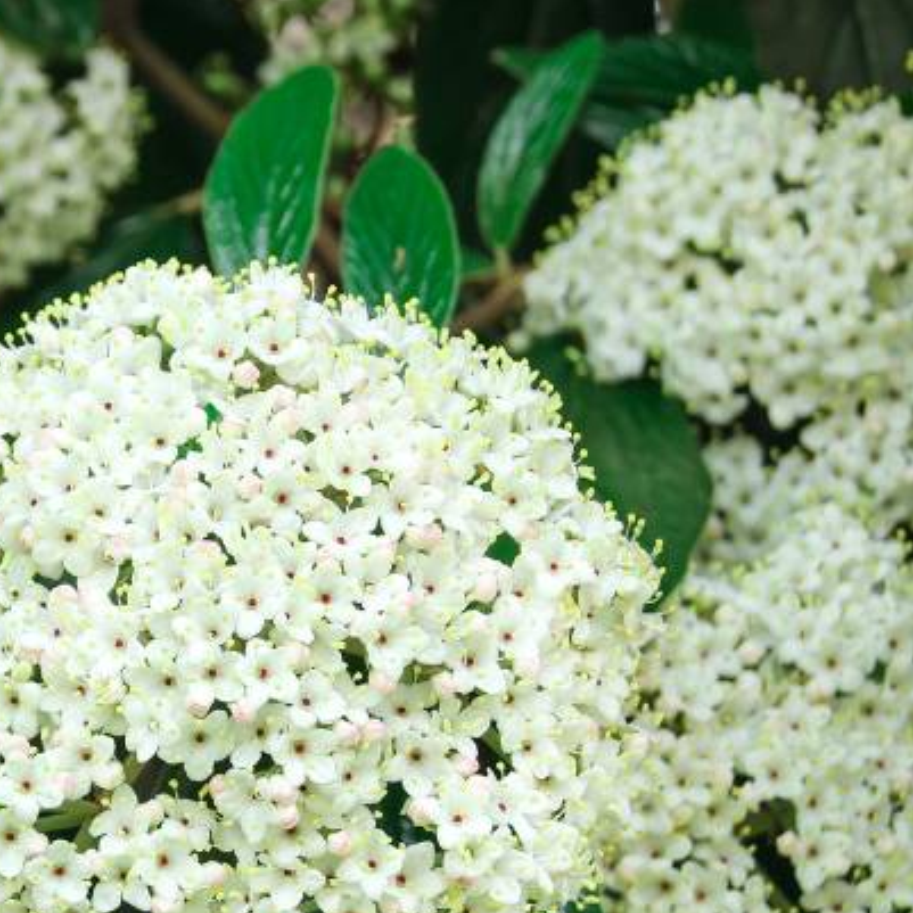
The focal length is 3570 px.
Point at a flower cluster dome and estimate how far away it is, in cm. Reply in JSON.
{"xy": [228, 670], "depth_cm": 38.9}
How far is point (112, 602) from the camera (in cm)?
39.8
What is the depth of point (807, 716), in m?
0.440
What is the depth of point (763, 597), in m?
0.449
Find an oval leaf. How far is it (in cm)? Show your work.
Position in the image: (636, 456)
Edge pixels: (561, 340), (695, 549)
Span in the image = √((695 - 561)² + (549 - 340)²) = 248 px
Physical span ≈ 3.2 cm
Distance = focal length · physical span / span in the image = 3570 · 3.2 / 248 = 46.1 cm
